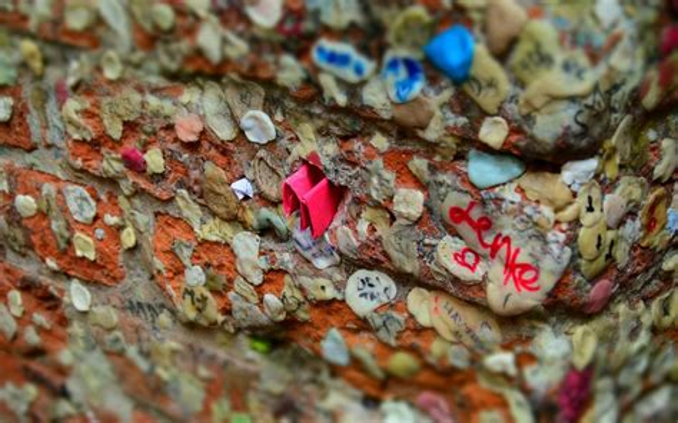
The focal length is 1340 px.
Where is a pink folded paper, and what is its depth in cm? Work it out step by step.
Pixel: (311, 197)
Edge pixels: (299, 167), (323, 232)
Size in pixels = sqrt((323 - 299)^2 + (232 - 167)^2) = 69 px
True size: about 4.2 cm
Depth = focal length * true size / size in pixels = 1340 * 4.2 / 69 = 81.6 cm
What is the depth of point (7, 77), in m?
0.896
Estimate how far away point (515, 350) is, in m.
0.803
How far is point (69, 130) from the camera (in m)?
0.887
